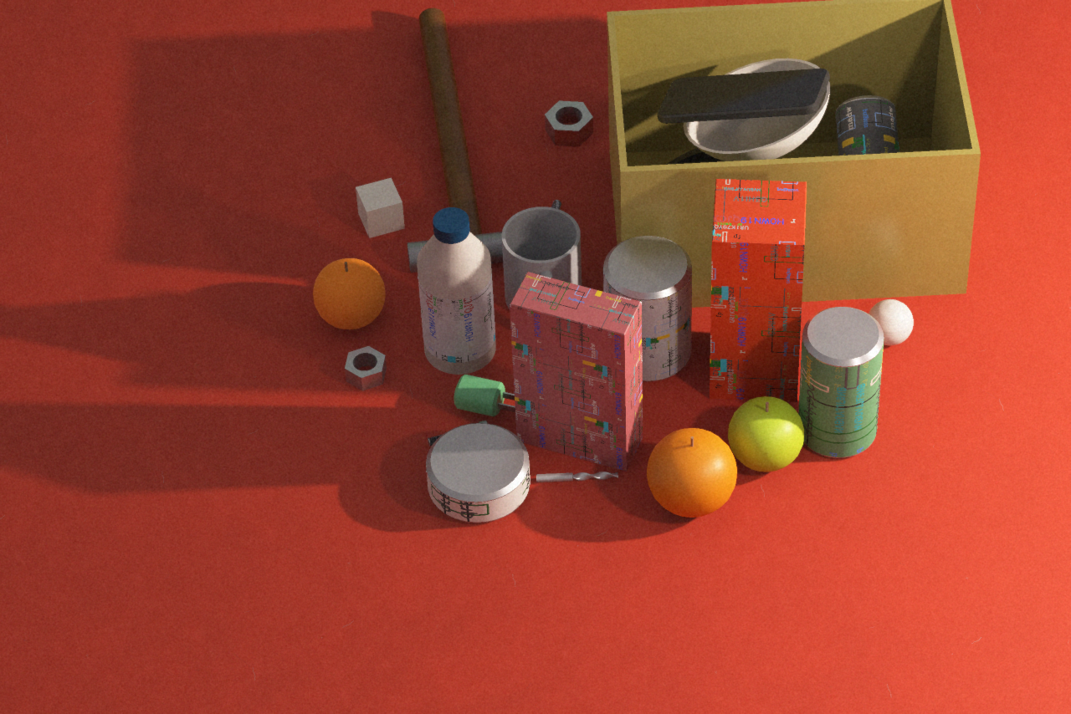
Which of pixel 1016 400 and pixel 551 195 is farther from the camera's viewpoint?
pixel 551 195

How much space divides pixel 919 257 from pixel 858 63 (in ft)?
0.67

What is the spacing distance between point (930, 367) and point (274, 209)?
0.61 m

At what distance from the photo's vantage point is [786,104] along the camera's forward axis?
8.736 ft

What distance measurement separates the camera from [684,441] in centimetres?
254.3

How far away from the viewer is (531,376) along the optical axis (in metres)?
2.57

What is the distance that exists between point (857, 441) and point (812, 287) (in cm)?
18.2

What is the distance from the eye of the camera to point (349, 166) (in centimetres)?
286.5

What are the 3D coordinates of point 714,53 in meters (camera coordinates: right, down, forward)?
(0.159, -0.268, 2.776)

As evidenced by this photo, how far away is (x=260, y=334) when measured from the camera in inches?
107.45

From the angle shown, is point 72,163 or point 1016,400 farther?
point 72,163

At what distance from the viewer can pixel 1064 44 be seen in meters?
2.94

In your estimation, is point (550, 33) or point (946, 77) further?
point (550, 33)

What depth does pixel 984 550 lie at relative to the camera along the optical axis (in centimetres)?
254.4

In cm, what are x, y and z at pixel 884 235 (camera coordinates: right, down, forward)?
(29.8, -10.4, 267.7)

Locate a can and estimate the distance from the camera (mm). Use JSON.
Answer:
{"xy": [840, 381], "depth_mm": 2538}

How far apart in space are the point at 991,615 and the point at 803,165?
0.41m

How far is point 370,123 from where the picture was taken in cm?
290.3
